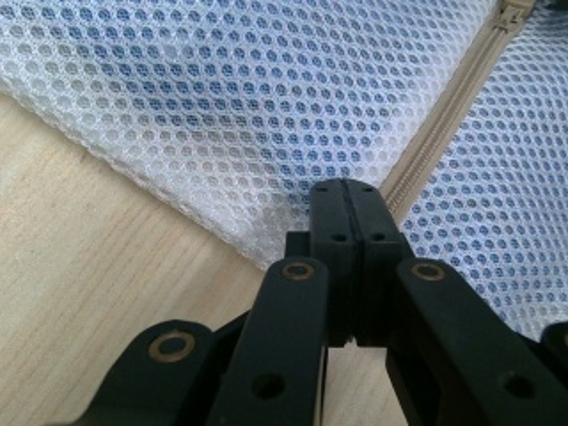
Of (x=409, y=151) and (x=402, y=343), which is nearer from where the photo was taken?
(x=402, y=343)

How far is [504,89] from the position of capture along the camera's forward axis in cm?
12.1

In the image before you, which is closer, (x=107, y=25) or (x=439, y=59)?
(x=107, y=25)

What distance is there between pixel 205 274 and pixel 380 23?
0.302 ft

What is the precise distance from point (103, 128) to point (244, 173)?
37mm

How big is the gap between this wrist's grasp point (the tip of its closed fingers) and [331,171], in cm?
1.6

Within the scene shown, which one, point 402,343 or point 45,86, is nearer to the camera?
point 402,343

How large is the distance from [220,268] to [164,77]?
2.07 inches

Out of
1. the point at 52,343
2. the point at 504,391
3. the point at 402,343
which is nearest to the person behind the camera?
the point at 504,391

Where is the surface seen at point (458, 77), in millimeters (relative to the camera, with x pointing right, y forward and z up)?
(57, 121, 44)

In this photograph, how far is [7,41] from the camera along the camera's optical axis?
0.097m

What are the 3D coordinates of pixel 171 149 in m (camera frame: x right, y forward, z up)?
(-0.029, 0.104, 0.017)

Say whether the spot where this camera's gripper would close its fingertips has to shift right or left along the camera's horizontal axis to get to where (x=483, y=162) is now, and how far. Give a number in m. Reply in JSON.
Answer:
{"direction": "right", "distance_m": 0.044}

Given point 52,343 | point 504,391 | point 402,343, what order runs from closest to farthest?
point 504,391 → point 402,343 → point 52,343

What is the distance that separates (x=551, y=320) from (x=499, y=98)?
7.0 centimetres

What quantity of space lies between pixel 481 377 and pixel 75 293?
0.302 ft

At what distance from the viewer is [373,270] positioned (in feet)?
0.243

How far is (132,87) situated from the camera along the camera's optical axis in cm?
10.2

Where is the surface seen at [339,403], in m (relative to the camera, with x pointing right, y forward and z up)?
(0.016, 0.105, -0.053)

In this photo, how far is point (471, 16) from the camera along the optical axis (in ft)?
0.407

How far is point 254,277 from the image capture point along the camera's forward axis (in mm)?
107

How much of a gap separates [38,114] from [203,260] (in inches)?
2.15

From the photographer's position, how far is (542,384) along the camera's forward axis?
0.045m

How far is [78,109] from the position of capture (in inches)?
3.93

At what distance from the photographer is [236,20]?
0.105 meters

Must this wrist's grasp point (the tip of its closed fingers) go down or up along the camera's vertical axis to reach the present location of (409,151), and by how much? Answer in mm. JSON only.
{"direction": "up", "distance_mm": 21}

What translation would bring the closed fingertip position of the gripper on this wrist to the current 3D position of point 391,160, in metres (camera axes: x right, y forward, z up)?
(0.014, 0.003, 0.018)
